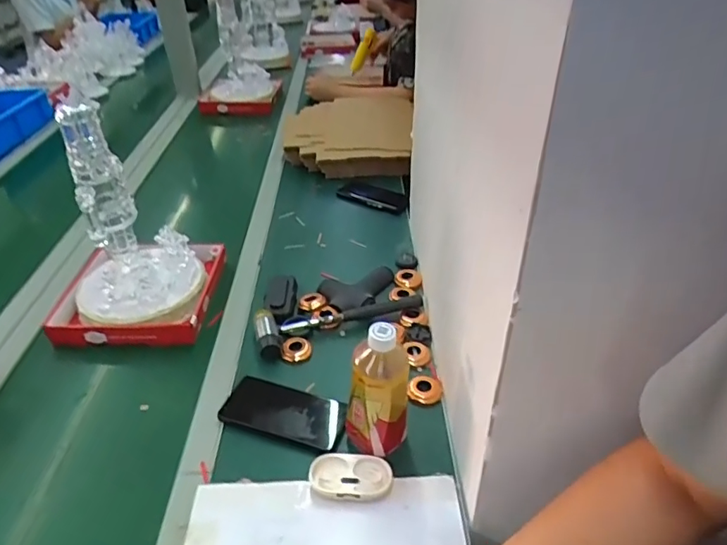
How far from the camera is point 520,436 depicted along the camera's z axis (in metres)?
0.479

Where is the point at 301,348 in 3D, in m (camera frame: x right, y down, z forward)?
(-0.095, 0.115, 0.801)

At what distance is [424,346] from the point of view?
799 millimetres

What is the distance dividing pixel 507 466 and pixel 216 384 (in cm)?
40.7

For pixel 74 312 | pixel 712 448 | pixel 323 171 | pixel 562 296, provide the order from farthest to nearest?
pixel 323 171
pixel 74 312
pixel 562 296
pixel 712 448

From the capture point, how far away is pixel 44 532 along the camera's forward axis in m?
0.696

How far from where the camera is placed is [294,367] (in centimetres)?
78.3

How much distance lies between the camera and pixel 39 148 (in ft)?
4.445

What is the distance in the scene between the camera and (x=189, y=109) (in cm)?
172.4

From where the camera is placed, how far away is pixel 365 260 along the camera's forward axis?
1009 mm

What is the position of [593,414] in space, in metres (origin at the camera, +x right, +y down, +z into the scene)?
(0.199, 0.123, 0.456)

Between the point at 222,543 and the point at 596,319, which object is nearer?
the point at 596,319

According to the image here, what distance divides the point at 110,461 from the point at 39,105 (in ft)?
4.219

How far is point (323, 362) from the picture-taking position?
0.807 metres

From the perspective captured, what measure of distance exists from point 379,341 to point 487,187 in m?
0.221

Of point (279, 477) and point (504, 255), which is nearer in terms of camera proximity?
point (504, 255)

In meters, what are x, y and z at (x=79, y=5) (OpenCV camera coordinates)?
(-1.241, -1.164, 2.297)

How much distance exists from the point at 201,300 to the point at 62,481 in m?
0.317

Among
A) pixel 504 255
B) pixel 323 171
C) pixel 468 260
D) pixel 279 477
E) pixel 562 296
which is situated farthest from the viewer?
pixel 323 171

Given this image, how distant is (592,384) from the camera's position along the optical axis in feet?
1.438

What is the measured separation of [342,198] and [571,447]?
2.681 feet

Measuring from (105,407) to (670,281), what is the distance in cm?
71.2

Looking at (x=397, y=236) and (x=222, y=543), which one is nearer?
(x=222, y=543)
